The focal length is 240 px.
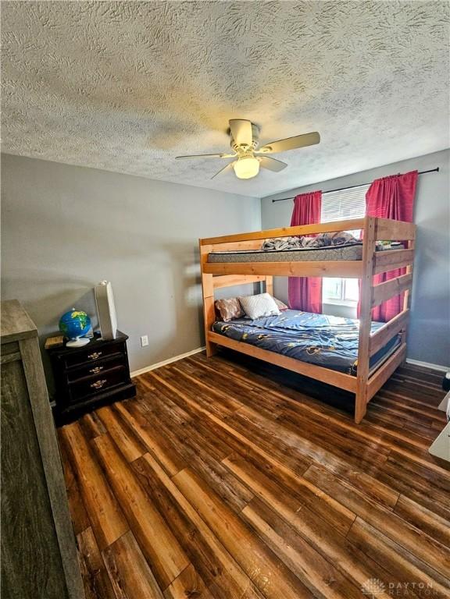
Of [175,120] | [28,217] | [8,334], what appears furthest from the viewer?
[28,217]

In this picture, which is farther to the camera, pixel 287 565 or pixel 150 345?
pixel 150 345

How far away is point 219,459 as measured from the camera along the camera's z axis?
166cm

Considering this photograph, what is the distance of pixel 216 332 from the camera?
324cm

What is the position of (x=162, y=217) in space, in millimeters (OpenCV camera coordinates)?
(-780, -1023, 3012)

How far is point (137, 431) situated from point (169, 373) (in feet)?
3.20

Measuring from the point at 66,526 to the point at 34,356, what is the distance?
580 millimetres

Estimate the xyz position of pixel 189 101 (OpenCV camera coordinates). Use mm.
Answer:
(-215, -1203, 1469)

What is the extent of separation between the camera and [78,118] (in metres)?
1.60

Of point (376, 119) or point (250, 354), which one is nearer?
point (376, 119)

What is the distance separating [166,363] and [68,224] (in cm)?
193

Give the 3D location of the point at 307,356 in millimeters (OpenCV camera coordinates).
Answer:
(773, 538, 2275)

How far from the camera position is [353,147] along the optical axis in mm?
2254

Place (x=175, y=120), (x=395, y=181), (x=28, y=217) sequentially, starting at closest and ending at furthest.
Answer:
(x=175, y=120)
(x=28, y=217)
(x=395, y=181)

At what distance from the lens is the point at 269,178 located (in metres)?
3.05

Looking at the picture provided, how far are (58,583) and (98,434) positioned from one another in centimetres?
127

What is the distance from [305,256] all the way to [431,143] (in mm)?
1622

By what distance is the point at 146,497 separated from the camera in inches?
56.4

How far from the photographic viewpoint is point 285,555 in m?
1.12

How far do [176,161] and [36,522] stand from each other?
2623 mm

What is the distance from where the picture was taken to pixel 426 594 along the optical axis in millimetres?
984

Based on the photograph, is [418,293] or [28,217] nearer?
[28,217]

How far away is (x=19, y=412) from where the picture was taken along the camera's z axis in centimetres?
69
